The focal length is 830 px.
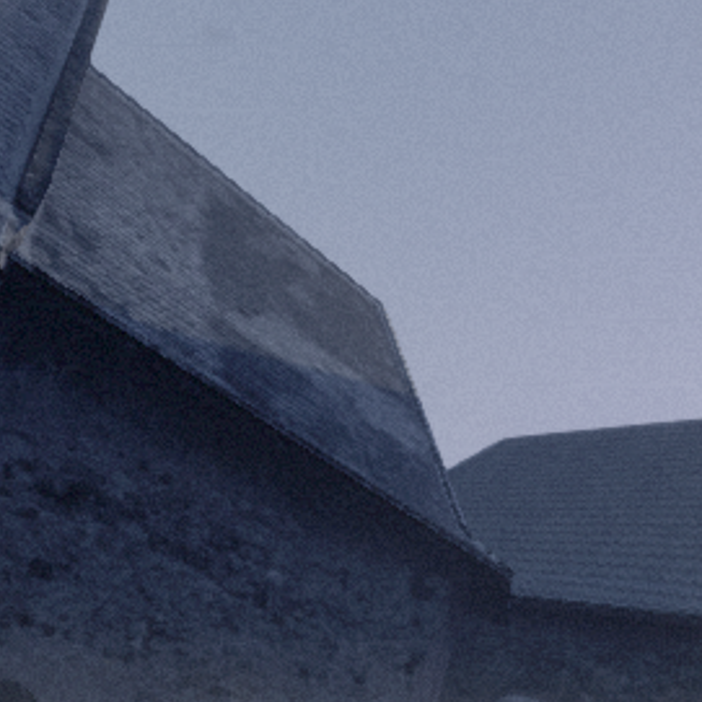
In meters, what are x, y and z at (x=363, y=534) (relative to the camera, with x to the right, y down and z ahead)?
(0.14, 2.08, 8.99)

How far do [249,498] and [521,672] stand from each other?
5300 millimetres

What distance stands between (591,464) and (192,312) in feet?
29.9

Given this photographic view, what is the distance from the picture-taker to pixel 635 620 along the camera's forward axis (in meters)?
9.99

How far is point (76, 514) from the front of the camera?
705 cm

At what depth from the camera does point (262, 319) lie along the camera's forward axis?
10.1m

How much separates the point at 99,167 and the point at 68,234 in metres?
2.01

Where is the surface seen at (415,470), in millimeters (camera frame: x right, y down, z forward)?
(793, 1534, 10235)

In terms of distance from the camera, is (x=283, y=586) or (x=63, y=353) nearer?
(x=63, y=353)

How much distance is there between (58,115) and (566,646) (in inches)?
344

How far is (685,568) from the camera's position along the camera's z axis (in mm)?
10613

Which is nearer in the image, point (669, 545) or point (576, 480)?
point (669, 545)

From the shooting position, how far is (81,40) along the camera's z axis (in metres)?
10.0

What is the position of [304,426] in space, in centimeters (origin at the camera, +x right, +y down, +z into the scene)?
(-50, 84, 873)

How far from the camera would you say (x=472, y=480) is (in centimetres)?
1681

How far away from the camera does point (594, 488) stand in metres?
14.1

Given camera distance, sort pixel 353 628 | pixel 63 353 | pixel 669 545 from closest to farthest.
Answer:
pixel 63 353, pixel 353 628, pixel 669 545

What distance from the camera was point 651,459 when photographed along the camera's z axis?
14306mm

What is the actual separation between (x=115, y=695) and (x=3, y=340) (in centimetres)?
324

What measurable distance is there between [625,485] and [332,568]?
6967mm

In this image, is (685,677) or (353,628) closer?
(353,628)

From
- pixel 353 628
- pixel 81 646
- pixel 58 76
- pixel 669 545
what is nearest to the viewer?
pixel 81 646

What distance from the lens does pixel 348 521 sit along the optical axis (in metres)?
8.88
